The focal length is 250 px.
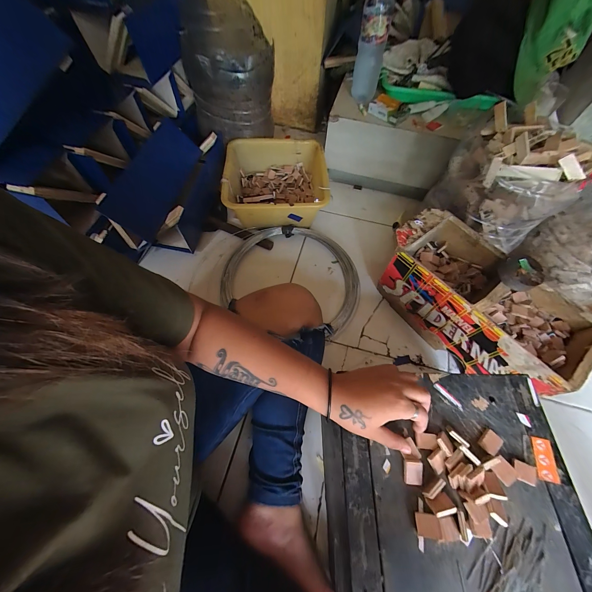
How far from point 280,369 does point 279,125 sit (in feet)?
3.20

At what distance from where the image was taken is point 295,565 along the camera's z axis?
365 mm

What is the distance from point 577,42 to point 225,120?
2.710 ft

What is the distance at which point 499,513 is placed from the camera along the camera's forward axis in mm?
273

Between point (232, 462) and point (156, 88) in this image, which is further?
point (156, 88)

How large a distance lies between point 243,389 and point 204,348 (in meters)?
0.15

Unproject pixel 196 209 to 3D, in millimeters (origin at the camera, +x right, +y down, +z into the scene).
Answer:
(-272, -237, 681)

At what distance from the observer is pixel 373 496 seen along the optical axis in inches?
11.23

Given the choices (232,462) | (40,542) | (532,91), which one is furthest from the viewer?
(532,91)

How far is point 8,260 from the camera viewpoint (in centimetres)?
13.8

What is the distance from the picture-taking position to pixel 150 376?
0.661ft

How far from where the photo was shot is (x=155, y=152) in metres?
0.65

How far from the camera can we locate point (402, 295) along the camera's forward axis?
1.851 feet

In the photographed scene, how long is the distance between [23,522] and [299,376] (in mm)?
221

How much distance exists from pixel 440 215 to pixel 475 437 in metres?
0.42

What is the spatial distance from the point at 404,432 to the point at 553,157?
1.772 ft

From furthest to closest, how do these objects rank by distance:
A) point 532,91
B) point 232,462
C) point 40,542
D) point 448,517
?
point 532,91 > point 232,462 > point 448,517 > point 40,542

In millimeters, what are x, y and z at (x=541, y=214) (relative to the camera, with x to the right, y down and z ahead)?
(475, -158, 482)

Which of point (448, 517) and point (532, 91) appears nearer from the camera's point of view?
point (448, 517)

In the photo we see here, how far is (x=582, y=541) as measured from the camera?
0.27 metres

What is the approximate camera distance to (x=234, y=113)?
2.144ft

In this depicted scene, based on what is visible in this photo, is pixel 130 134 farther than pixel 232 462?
Yes

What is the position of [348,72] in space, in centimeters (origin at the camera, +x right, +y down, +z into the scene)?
(16.0, -68.1, 76.0)
